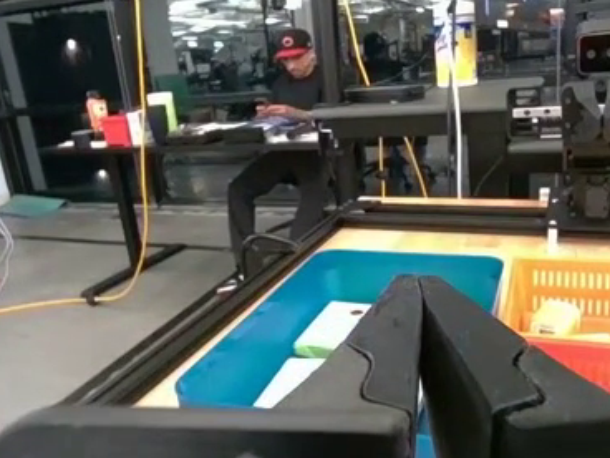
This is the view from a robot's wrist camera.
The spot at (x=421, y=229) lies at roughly 0.8 m from the camera.
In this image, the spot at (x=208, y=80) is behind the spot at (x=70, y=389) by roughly 1.7 m.
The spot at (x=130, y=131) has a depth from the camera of 2.4 m.
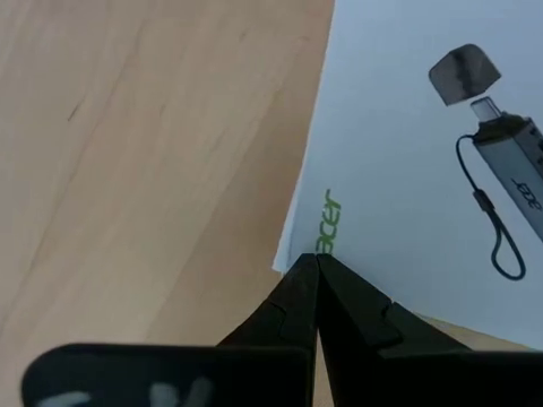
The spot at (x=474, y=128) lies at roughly 0.1 m from the camera.
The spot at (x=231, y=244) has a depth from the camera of 0.1 m.
